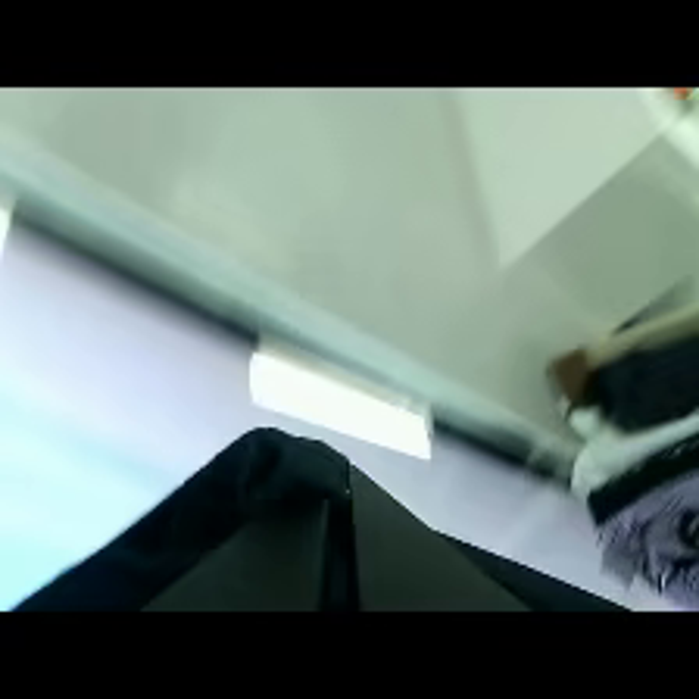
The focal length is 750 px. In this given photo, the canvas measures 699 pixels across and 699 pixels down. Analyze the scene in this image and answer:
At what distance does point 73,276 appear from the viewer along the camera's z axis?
82.1 centimetres

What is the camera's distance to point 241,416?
0.86 m

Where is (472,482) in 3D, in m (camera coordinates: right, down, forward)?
(0.205, 0.166, 1.042)

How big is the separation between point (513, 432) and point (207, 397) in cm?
54.9

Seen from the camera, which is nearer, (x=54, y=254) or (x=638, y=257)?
(x=54, y=254)

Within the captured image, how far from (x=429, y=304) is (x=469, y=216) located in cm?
14.6

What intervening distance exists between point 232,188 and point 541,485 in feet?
2.08

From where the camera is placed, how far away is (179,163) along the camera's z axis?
2.959 feet

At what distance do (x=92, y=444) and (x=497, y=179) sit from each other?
67.3cm

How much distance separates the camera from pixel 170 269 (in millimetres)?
927

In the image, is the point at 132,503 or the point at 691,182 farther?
the point at 691,182

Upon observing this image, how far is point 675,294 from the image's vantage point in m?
1.28

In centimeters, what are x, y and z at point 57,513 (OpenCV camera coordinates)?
(-23.4, 13.1, 65.3)

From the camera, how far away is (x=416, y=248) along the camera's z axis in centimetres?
109.1

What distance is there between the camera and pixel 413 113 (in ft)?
3.15

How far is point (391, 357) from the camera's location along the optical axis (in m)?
1.10

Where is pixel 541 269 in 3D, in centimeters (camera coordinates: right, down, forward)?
(34.3, -14.8, 119.2)

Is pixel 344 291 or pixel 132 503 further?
pixel 344 291

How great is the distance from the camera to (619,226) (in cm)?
117.4

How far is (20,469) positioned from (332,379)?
44.4 cm

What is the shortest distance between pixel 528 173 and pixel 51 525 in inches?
31.18
